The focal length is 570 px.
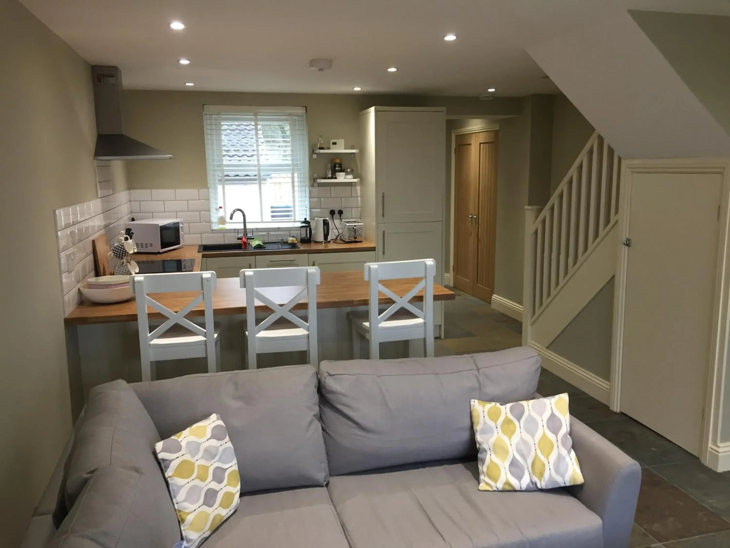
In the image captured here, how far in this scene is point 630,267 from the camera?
3691mm

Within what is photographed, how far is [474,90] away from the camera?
18.6ft

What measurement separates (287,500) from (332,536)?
0.96ft

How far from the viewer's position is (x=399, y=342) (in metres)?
3.78

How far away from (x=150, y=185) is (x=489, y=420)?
4.46 meters

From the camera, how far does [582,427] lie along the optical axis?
2311mm

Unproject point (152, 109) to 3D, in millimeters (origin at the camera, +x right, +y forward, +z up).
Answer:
(-2037, 5465, 1575)

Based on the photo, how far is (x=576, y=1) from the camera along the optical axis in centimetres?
259

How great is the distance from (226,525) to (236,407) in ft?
1.43

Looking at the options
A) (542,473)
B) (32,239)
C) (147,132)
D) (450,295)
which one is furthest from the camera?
(147,132)

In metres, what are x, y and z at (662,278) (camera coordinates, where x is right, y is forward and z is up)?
(1.80, 3.44, -0.02)

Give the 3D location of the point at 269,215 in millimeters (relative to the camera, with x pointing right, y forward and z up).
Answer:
(-1002, 5977, 617)

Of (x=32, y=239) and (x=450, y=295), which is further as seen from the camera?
(x=450, y=295)

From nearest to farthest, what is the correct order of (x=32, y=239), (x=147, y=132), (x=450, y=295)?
1. (x=32, y=239)
2. (x=450, y=295)
3. (x=147, y=132)

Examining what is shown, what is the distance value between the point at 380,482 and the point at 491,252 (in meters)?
4.94

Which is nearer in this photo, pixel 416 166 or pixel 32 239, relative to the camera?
pixel 32 239

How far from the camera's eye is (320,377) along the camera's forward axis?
7.93ft

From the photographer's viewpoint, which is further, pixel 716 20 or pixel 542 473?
pixel 716 20

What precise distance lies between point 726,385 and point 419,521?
2.07 metres

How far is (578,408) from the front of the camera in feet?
13.0

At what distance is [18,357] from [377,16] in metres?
2.30

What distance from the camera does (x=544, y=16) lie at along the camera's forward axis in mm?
2844

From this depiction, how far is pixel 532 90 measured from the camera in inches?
219
